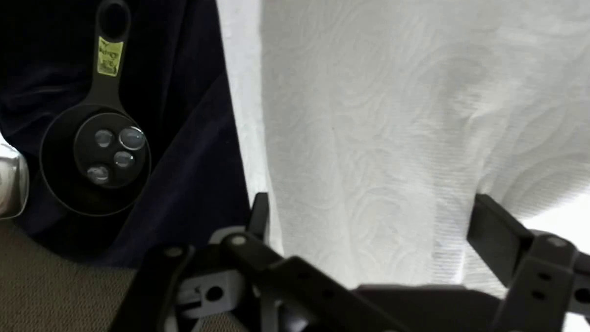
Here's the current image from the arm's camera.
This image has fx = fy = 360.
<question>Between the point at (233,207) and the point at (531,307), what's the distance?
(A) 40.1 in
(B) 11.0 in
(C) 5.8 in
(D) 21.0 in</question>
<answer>(B) 11.0 in</answer>
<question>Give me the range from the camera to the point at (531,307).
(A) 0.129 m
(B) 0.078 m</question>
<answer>(B) 0.078 m</answer>
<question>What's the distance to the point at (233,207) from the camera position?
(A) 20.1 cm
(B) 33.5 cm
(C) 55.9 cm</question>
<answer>(B) 33.5 cm</answer>
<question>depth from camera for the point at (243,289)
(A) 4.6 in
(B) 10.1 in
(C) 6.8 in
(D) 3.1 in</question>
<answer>(A) 4.6 in</answer>
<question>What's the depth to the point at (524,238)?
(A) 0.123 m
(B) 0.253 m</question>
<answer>(A) 0.123 m</answer>
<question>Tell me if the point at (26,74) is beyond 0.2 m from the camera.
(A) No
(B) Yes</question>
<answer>(B) Yes</answer>
